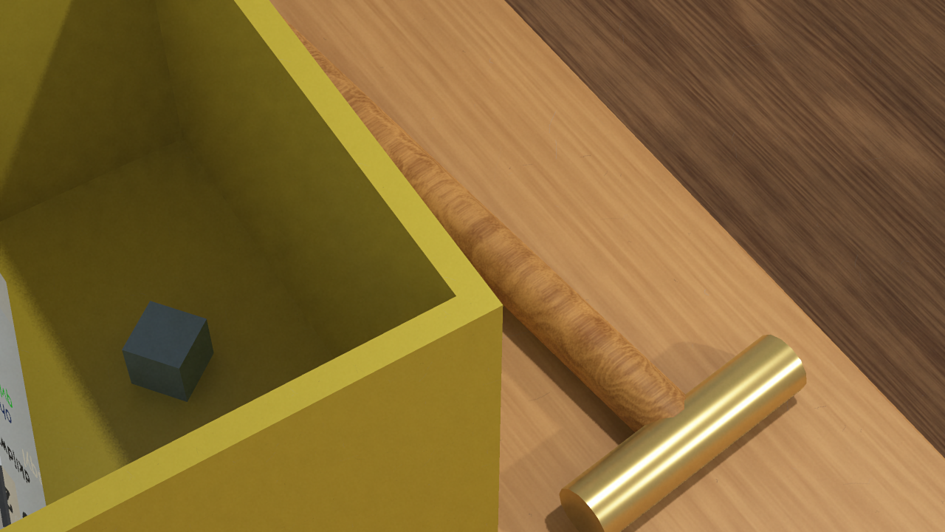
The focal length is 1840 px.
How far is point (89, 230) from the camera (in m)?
0.804
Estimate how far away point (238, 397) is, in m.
0.754
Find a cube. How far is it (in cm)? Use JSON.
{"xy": [168, 351], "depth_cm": 73.7}
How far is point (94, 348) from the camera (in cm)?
76.8
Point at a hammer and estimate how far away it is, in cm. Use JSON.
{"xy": [593, 347], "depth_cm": 74.3}
